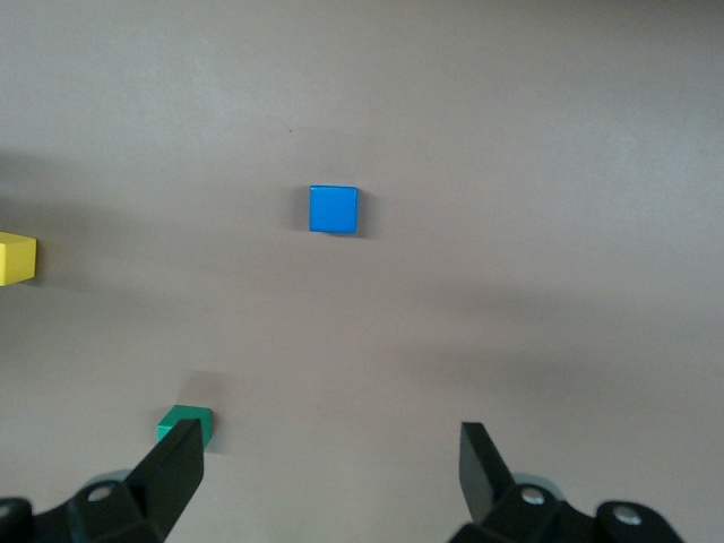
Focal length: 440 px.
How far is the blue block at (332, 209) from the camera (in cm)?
46.8
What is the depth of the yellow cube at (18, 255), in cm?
50.7
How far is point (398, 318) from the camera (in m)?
0.550
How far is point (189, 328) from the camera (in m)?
0.555
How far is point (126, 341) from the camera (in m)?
0.559
